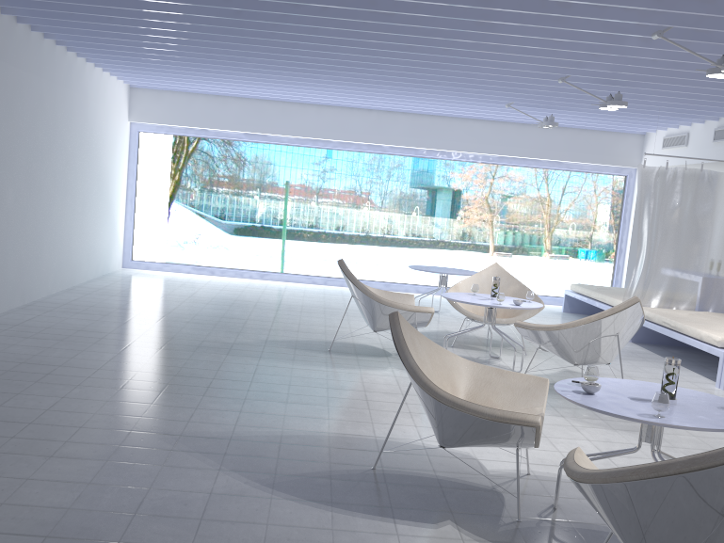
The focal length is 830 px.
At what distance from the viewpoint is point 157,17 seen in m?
6.37

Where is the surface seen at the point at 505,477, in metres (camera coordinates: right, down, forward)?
(0.68, 0.98, 3.98)

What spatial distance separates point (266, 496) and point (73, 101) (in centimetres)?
652

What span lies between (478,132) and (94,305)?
5.87 m

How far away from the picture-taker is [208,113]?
11.3 metres

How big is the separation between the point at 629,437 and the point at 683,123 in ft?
20.7

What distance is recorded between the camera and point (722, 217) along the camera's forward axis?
8.92 metres

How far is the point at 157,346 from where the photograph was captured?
6.30 metres

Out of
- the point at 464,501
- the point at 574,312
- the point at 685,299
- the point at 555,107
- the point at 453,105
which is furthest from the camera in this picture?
the point at 574,312

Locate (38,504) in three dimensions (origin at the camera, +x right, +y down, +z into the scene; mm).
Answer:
(-1227, 884, 3095)

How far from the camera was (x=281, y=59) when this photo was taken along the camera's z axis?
781 cm

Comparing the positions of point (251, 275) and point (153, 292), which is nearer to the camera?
point (153, 292)

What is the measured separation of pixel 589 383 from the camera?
11.5 ft

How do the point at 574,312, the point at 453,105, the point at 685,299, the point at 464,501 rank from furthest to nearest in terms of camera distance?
1. the point at 574,312
2. the point at 453,105
3. the point at 685,299
4. the point at 464,501

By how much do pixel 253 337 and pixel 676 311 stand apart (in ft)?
14.3

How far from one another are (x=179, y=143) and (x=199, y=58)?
5.06 metres

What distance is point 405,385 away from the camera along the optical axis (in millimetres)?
5782

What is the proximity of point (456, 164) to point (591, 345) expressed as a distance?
770cm

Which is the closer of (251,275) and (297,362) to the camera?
(297,362)

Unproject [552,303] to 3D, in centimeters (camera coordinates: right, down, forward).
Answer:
(269, 46, 1189)

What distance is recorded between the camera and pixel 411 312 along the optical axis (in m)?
6.43

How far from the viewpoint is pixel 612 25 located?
18.0 ft
